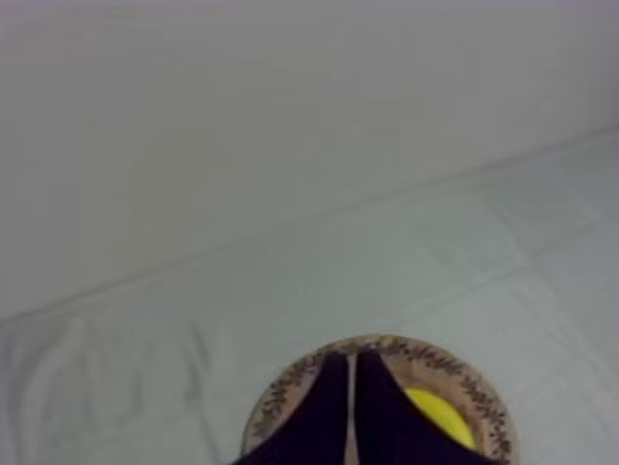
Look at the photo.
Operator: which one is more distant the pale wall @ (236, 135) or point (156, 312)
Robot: point (156, 312)
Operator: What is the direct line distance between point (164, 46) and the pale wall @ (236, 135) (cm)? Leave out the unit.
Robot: 15.0
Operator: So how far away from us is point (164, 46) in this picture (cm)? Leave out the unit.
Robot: 44.4
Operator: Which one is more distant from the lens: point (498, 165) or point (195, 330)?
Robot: point (498, 165)
